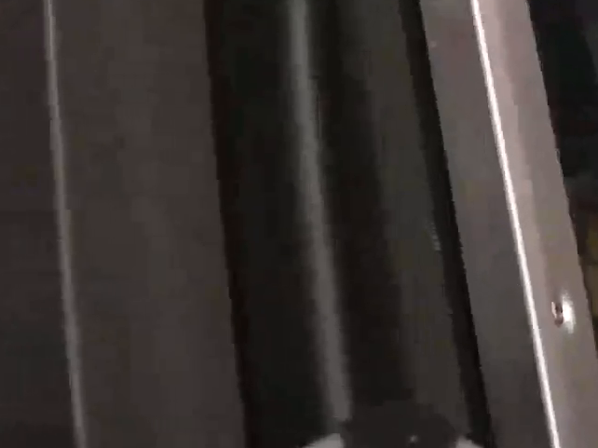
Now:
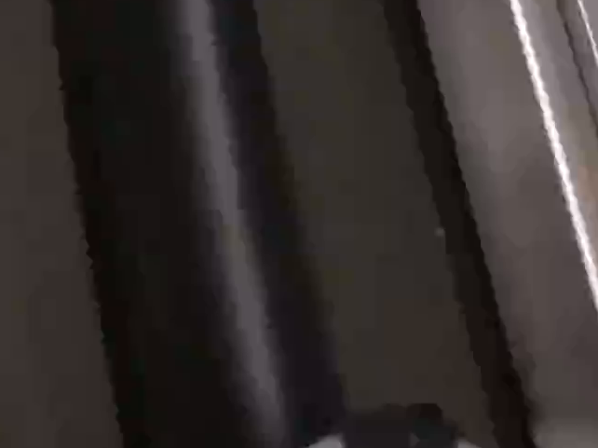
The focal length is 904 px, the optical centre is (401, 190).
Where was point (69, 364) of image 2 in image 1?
[205, 318]
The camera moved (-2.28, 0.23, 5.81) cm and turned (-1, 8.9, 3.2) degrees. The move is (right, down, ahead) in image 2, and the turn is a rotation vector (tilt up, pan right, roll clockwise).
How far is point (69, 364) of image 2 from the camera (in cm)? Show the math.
In image 1: (205, 318)
Lens distortion: too large to triangulate
Depth by eye ≈ 13.0 cm
